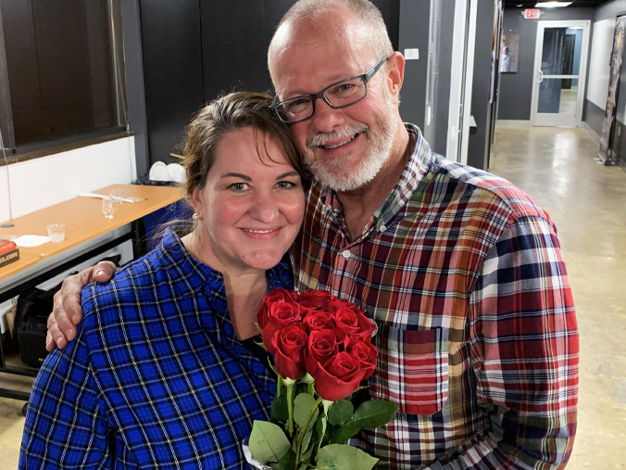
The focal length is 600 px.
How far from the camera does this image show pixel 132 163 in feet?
18.9

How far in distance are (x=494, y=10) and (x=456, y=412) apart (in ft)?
22.9

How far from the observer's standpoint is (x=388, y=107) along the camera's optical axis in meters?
1.37

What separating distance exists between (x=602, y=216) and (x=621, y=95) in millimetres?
3777

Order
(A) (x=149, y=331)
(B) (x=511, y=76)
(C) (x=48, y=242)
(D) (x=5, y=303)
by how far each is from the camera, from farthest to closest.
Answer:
(B) (x=511, y=76) > (D) (x=5, y=303) > (C) (x=48, y=242) > (A) (x=149, y=331)

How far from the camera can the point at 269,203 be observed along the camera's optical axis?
1.21 meters

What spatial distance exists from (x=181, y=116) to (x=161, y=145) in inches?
13.7

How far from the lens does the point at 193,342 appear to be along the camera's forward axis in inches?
47.6

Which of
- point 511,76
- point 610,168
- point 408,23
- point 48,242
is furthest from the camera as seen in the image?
point 511,76

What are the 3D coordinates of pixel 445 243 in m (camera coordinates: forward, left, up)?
(1.22, -0.27, -0.02)

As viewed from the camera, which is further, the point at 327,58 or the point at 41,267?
the point at 41,267

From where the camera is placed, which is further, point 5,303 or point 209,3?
point 209,3

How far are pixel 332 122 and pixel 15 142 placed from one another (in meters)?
3.83

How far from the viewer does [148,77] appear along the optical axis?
226 inches

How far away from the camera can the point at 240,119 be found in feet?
4.03

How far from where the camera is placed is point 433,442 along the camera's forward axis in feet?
4.08

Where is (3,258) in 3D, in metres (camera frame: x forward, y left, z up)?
(3.09, 1.58, -0.12)

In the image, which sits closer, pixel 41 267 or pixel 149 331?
pixel 149 331

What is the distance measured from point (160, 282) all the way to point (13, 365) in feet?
10.2

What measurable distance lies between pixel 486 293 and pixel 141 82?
5.22m

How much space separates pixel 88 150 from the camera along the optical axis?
502 cm

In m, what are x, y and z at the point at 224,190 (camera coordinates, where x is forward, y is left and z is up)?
(1.22, 0.18, 0.09)

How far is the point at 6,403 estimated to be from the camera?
11.2 feet
